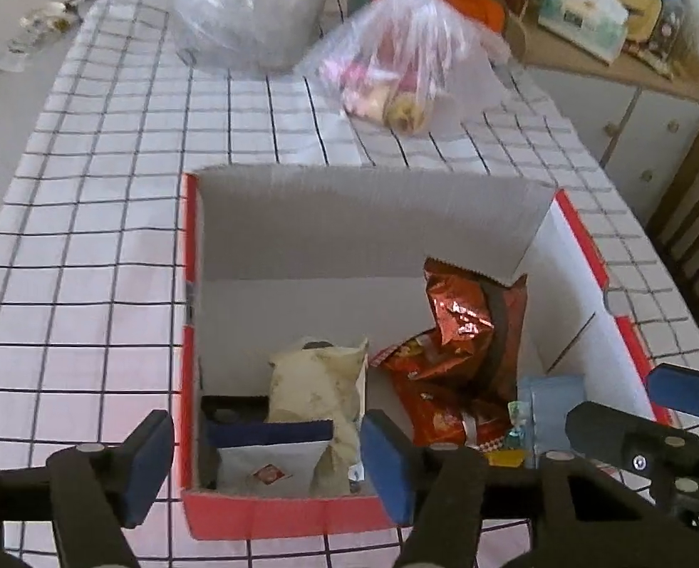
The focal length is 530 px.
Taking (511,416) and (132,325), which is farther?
(132,325)

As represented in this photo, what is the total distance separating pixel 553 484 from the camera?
0.276ft

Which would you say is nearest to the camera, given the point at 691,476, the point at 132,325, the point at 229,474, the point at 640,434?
the point at 691,476

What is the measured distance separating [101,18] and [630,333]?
73.1 cm

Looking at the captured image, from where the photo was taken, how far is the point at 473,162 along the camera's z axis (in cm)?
56.1

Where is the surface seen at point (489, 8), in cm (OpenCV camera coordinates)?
(18.1, -33.2, 57.6)

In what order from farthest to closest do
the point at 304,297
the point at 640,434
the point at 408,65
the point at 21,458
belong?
the point at 408,65 → the point at 304,297 → the point at 21,458 → the point at 640,434

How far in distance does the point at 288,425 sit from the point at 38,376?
0.620 ft

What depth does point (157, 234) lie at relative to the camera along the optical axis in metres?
0.41

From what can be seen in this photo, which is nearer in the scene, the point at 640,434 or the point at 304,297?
the point at 640,434

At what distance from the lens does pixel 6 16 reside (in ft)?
2.44

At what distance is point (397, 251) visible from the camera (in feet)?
1.34

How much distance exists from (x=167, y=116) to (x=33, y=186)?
0.545 ft

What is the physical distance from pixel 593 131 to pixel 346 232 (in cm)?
73.3

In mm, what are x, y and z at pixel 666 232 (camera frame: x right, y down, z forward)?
(750, -120, 1089)

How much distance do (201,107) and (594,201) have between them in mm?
457

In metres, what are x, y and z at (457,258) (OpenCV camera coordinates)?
(0.088, -0.021, 0.428)

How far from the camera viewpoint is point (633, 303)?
18.70 inches

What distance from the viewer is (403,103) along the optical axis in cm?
55.1

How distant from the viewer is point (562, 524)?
0.233 feet

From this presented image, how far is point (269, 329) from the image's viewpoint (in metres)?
0.38

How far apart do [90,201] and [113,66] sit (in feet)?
0.84

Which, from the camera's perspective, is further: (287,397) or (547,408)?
(547,408)
